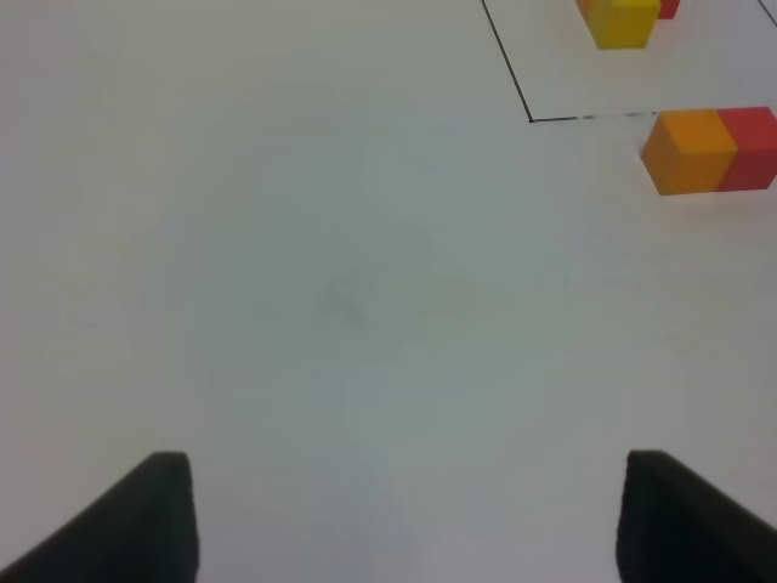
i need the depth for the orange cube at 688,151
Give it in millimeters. 477 mm
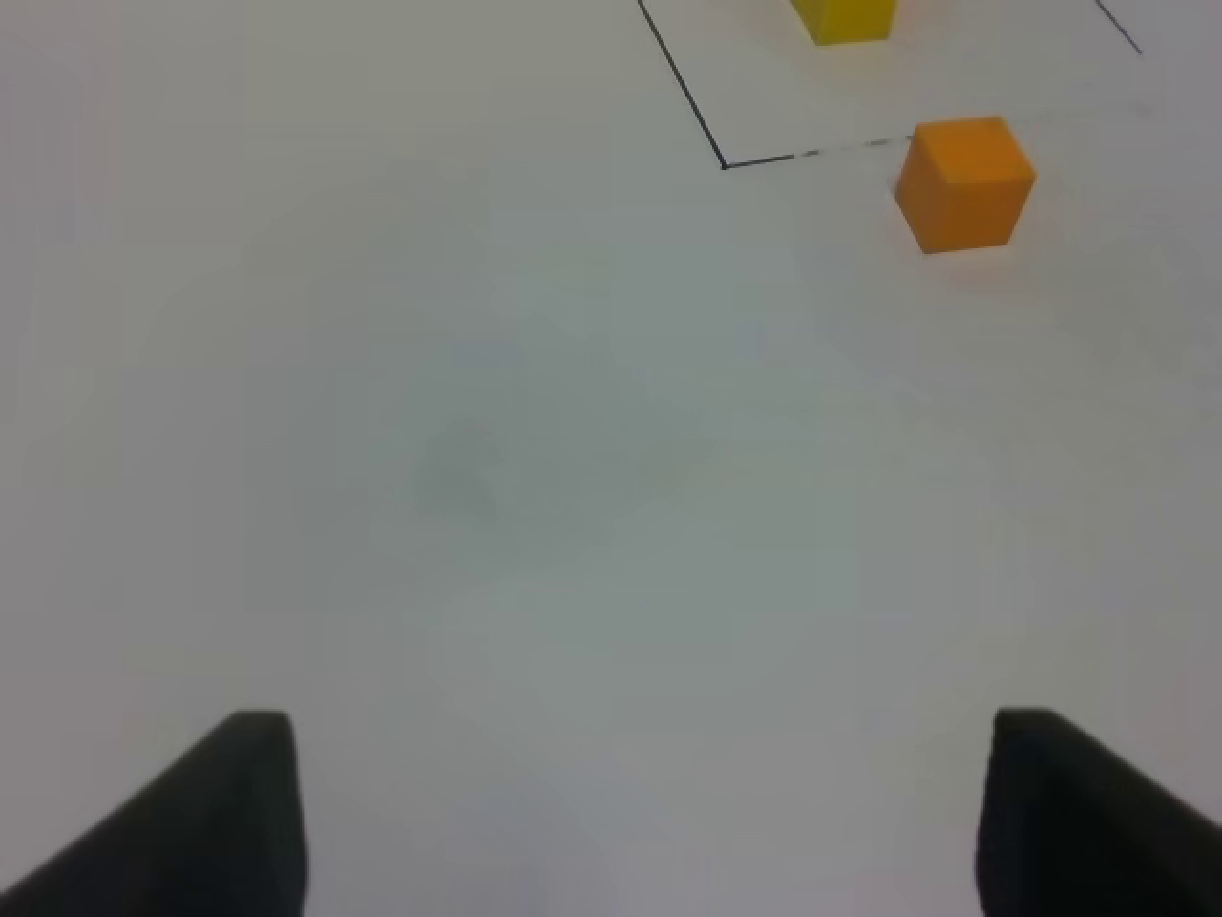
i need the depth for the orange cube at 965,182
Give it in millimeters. 486 mm
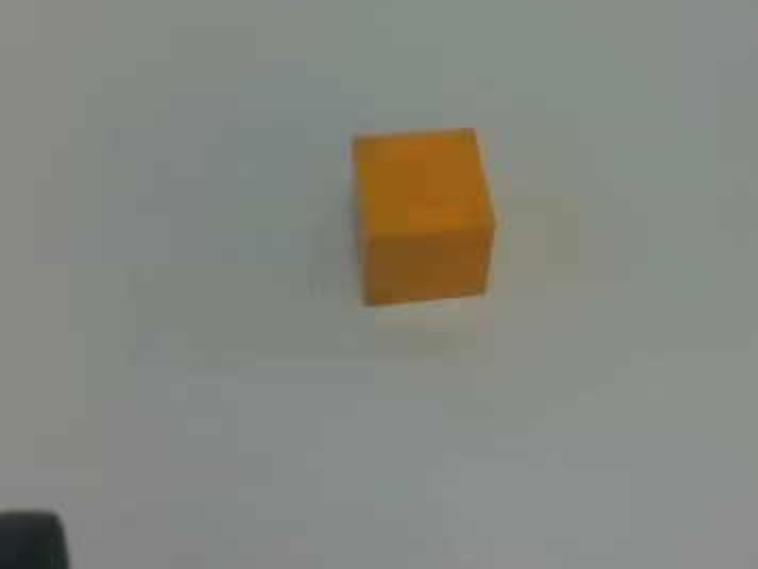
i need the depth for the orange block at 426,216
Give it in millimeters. 395 mm
